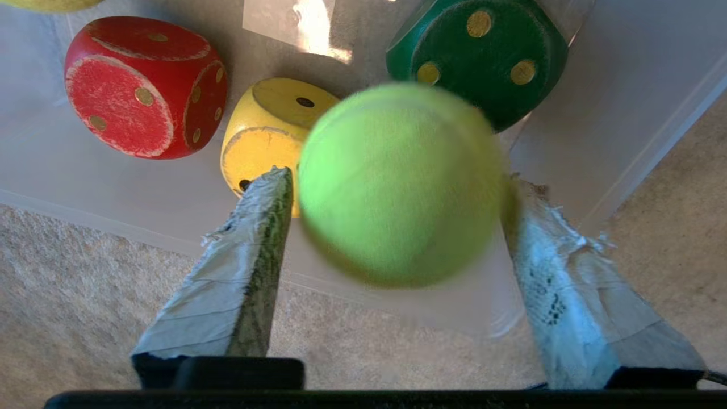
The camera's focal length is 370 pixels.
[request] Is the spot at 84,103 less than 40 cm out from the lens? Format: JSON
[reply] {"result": true}
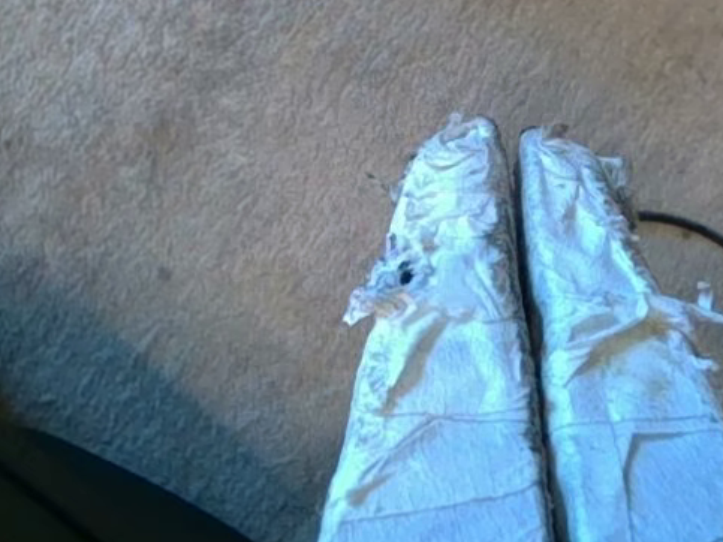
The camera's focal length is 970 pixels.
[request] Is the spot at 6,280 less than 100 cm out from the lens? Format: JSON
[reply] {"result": true}
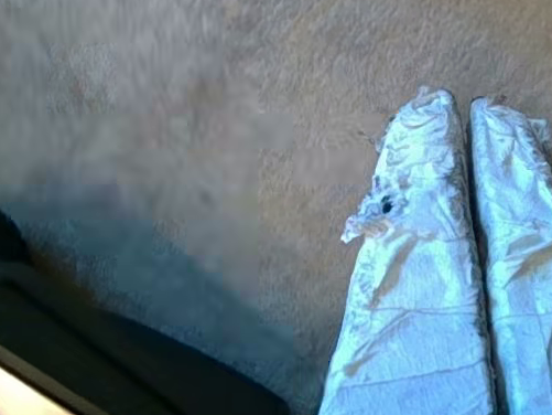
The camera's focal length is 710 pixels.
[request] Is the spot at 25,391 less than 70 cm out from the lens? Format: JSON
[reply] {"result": true}
